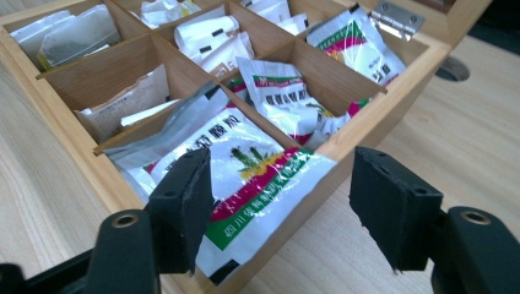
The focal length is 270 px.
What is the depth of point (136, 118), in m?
0.157
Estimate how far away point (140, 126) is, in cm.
12.9
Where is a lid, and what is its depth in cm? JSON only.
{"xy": [450, 15], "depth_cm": 18.4}
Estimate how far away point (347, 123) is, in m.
0.139
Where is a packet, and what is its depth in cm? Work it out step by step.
Position in the image: (87, 32)
Endpoints: (38, 55), (112, 21)
Size in pixels = sqrt((112 - 38)**2 + (55 - 21)**2) = 81 px
Actual size ~ 5.7 cm
Distance = focal length * actual size / size in pixels = 270 * 5.7 / 81 = 19.0 cm
